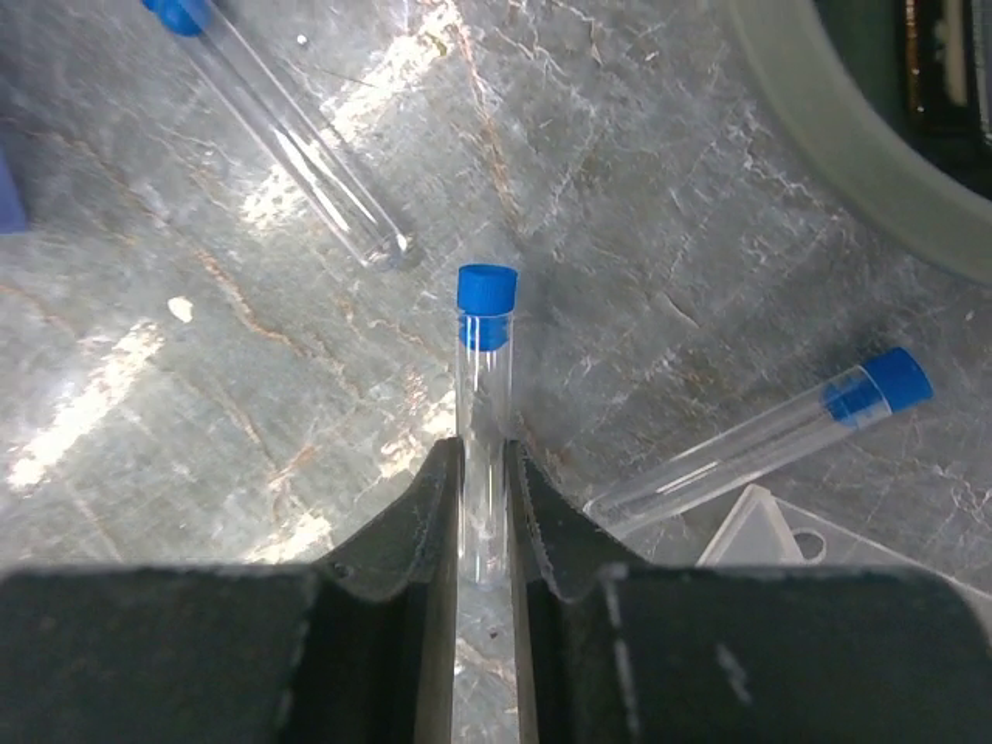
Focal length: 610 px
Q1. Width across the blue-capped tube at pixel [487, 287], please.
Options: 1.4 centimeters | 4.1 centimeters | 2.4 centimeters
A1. 1.4 centimeters

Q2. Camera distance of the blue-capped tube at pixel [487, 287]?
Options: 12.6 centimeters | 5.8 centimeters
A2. 12.6 centimeters

